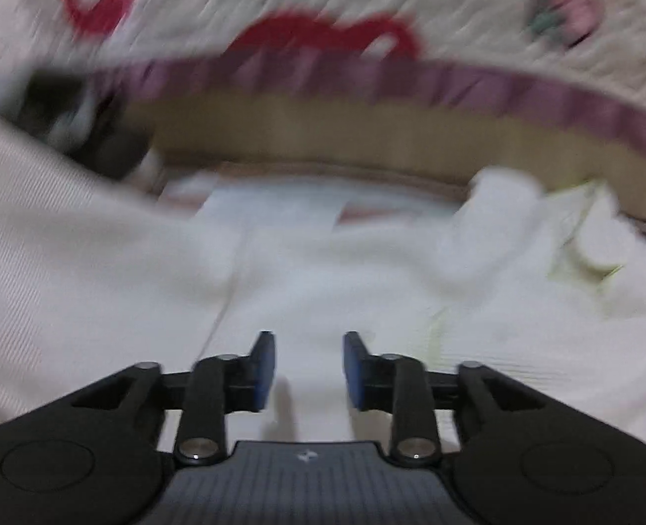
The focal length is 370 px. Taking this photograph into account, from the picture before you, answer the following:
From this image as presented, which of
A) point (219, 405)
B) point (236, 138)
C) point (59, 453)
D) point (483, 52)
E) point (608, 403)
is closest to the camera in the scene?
point (59, 453)

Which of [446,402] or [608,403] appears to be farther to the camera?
[608,403]

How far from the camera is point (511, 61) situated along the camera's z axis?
271 mm

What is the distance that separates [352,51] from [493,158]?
0.565 feet

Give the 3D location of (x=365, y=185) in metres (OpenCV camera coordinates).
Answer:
(0.046, -0.083, 0.393)

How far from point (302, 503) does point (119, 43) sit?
443mm

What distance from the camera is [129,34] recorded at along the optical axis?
302mm

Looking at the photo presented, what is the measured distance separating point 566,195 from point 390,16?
0.827 ft

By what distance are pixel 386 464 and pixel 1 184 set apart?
22.6 cm

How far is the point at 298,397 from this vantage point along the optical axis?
207mm

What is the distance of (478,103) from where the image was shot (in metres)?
0.31

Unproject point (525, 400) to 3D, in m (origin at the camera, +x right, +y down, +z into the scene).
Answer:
(0.051, 0.034, 0.079)

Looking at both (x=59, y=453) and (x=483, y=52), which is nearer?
(x=59, y=453)

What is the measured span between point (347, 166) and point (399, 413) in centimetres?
33.6

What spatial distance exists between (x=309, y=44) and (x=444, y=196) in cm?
20.8

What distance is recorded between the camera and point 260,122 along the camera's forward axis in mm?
363

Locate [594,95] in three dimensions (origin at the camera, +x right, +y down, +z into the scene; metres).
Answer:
(0.265, -0.162, 0.261)

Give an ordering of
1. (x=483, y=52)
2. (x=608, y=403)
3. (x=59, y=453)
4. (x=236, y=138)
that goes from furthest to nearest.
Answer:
(x=236, y=138)
(x=483, y=52)
(x=608, y=403)
(x=59, y=453)

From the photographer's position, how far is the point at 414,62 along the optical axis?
29.7cm

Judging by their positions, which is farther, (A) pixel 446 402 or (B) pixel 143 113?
(B) pixel 143 113

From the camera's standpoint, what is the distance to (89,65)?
13.62 inches

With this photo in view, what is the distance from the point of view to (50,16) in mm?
307

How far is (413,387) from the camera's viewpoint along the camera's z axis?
3.51 inches
